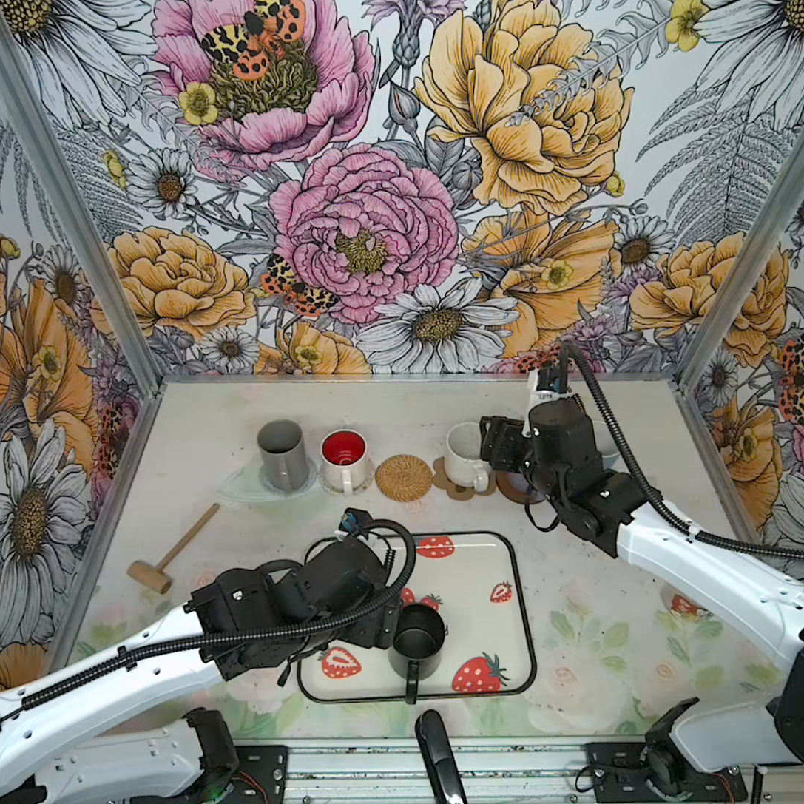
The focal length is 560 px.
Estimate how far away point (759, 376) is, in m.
1.048
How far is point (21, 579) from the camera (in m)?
0.847
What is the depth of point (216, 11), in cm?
77.8
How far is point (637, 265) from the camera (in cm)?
107.9
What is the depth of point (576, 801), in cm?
73.3
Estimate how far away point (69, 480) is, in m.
0.974
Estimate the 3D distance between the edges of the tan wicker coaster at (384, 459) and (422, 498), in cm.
10.8
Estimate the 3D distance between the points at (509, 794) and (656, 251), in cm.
93.9
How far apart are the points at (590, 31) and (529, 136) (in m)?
0.153
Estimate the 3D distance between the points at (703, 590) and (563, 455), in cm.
18.6
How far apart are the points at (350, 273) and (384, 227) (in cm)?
11.5
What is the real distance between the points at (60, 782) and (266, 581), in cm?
24.3
